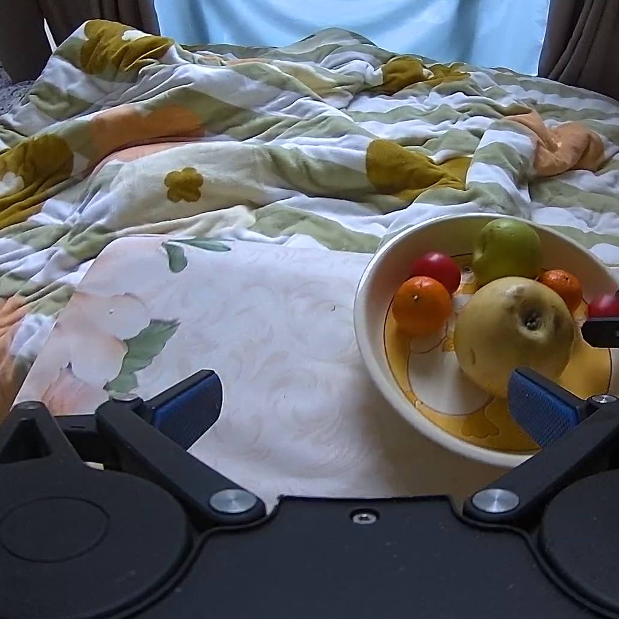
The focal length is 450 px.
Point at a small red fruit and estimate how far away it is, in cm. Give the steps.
Location: (435, 266)
Endpoints: (416, 260), (460, 279)
Size in pixels = sqrt((460 - 416)**2 + (279 - 260)**2) = 48 px
Physical size ~ 3.2 cm
Distance from the camera = focal length * physical size / size in pixels = 450 * 3.2 / 48 = 30.0 cm
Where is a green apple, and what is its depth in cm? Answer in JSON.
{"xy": [507, 244], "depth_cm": 28.3}
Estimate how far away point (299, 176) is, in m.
0.684
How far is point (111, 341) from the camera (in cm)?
27.3
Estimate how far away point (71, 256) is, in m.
0.574
